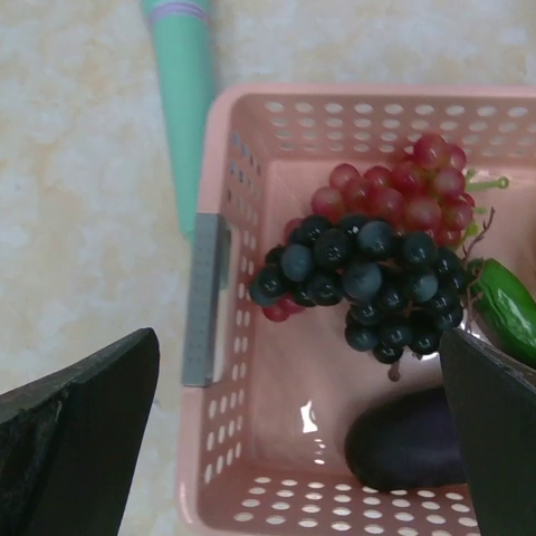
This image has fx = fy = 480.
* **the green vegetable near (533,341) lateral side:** right
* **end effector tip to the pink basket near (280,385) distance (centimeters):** 15.3
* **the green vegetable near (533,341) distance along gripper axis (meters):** 0.056
